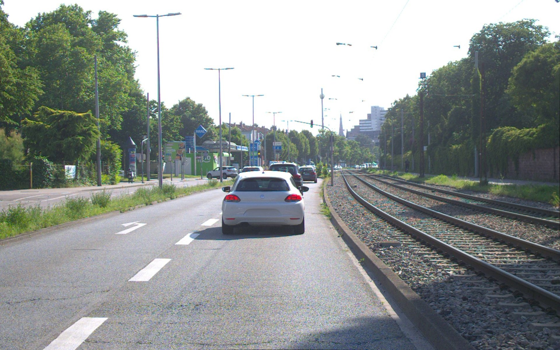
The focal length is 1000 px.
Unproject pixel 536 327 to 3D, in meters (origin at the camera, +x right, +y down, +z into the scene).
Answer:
(2.29, 1.37, 8.84)

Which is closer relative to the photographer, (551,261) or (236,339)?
(236,339)

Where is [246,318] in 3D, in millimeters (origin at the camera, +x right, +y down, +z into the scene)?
(-319, 1472, 10065)

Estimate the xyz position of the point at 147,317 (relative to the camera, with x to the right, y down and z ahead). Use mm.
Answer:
(-1333, 1479, 10162)

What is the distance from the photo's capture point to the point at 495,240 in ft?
64.1

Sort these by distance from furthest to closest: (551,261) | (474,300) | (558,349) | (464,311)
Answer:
(551,261) → (474,300) → (464,311) → (558,349)

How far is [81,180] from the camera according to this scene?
77.3 metres

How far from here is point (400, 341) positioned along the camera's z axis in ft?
29.0

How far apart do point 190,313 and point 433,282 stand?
340 centimetres

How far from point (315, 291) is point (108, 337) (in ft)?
12.9

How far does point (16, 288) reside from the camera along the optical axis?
12.4 m

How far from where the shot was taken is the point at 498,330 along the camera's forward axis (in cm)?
878

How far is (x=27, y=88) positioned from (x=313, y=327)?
48.1 metres

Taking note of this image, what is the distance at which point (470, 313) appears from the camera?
969cm

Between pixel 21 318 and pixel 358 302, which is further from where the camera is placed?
pixel 358 302

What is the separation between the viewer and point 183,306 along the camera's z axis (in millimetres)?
10937

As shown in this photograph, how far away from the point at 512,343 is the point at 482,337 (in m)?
0.36

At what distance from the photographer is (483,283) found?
39.5ft

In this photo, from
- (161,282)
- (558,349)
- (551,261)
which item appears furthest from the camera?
(551,261)

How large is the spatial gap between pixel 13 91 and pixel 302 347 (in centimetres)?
4809

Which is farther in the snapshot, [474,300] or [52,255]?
[52,255]

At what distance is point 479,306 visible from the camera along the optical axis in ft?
33.0

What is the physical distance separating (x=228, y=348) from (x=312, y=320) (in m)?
1.77
